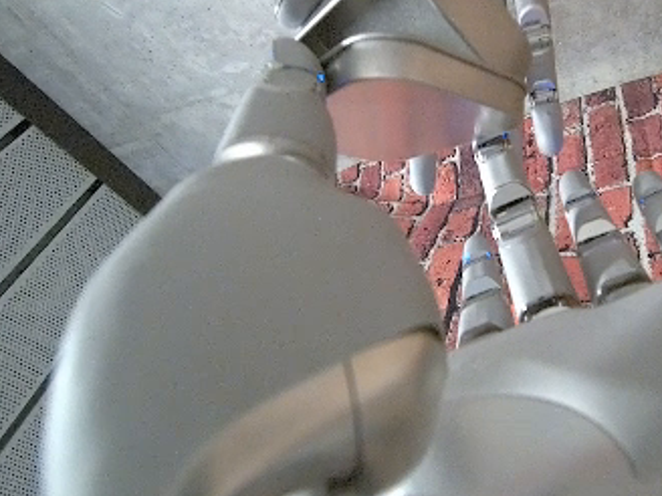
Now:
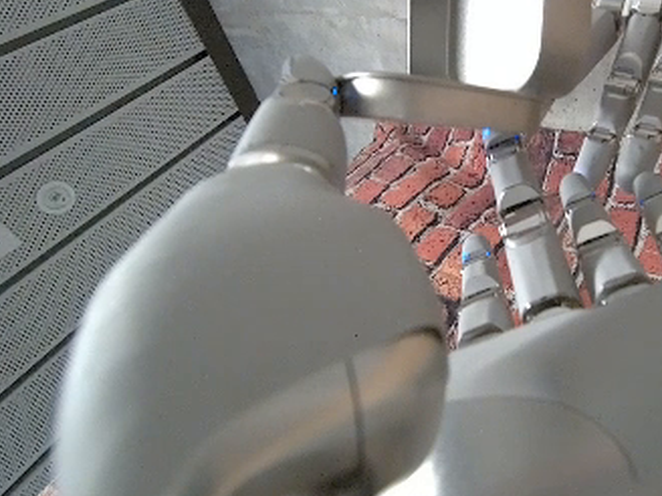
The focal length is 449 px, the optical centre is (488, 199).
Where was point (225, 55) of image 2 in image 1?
[120, 177]
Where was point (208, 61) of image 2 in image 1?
[106, 189]
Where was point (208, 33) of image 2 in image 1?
[94, 161]
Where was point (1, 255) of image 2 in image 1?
out of view
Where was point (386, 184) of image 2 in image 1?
hidden
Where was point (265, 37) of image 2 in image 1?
[158, 143]
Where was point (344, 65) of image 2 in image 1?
hidden
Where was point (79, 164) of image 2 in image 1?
out of view
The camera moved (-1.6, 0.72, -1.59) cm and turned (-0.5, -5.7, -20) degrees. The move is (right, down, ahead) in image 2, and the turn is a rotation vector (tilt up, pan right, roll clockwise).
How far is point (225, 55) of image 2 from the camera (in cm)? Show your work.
Same point in image 1: (120, 177)
Lens distortion: small, but non-square pixels can throw off triangulation
Depth by eye ≈ 134.7 cm
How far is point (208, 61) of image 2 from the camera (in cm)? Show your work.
Same point in image 1: (106, 189)
Lens distortion: small, but non-square pixels can throw off triangulation
Depth by eye ≈ 130.0 cm
